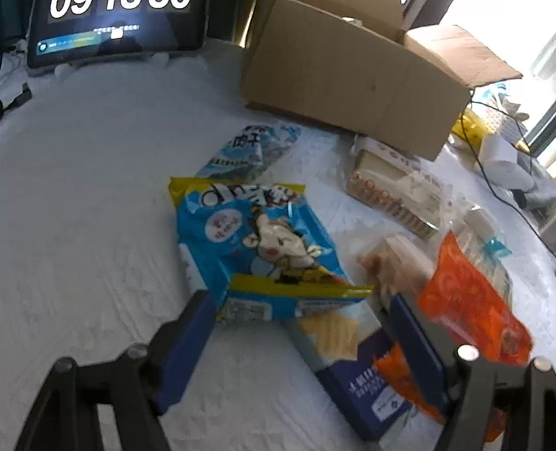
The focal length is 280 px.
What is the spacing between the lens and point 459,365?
0.209 feet

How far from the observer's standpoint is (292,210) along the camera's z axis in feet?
0.613

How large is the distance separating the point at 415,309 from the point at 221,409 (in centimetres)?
11.2

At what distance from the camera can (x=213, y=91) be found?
0.295m

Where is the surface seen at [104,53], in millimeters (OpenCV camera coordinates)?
(-220, -210, 255)

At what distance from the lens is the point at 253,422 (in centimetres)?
12.8

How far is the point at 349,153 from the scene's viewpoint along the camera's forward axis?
30.2 centimetres

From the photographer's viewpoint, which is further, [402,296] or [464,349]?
[402,296]

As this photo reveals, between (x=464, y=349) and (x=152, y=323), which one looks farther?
(x=152, y=323)

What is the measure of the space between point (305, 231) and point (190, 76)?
0.255 meters

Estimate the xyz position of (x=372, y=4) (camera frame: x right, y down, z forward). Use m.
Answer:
(0.163, -0.405, 0.379)

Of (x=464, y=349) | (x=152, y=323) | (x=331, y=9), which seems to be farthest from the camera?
(x=331, y=9)

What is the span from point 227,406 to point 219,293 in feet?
0.210

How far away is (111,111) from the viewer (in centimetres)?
22.6

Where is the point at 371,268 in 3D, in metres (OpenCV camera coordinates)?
(0.071, 0.033, 0.209)

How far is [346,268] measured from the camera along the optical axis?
0.696 ft

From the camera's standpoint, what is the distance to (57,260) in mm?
140

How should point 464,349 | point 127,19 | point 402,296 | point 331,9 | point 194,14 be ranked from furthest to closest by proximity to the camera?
point 331,9 > point 194,14 > point 127,19 > point 402,296 > point 464,349

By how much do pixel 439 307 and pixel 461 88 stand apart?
0.278 metres

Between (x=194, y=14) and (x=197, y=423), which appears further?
(x=194, y=14)

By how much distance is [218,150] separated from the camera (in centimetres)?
24.1

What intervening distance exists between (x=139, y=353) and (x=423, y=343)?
0.090m

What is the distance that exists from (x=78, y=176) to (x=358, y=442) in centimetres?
26.9
